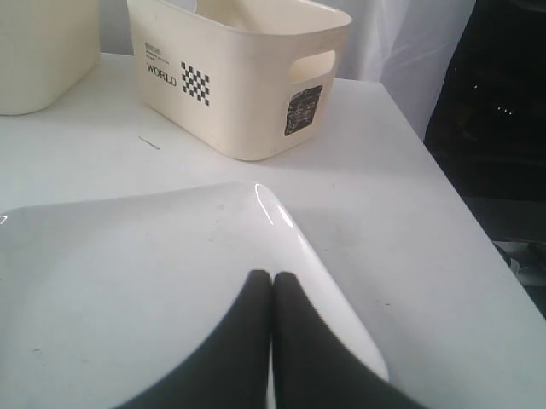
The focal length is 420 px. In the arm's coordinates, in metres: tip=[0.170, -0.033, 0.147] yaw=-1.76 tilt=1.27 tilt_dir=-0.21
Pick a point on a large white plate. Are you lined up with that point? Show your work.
Large white plate: pixel (116, 285)
Going straight down, the gripper lands: below the picture
Gap right in the picture ≈ -0.099 m
Gap up in the picture ≈ 0.129 m
Picture right, in the arm's axes = (cos(yaw), sin(yaw)) = (cos(-1.76), sin(-1.76)) = (-0.188, -0.982)
Picture up, in the arm's axes = (-sin(yaw), cos(yaw)) = (0.982, -0.188)
Move = gap right · picture right + gap up · picture up = -0.099 · (-0.188, -0.982) + 0.129 · (0.982, -0.188) = (0.145, 0.073) m
Goal = tip + move = (0.170, -0.033) + (0.145, 0.073) = (0.315, 0.040) m
Distance to move = √(0.145² + 0.073²) = 0.162 m
Lined up (within 0.02 m)? 0.162 ≥ 0.02, so no
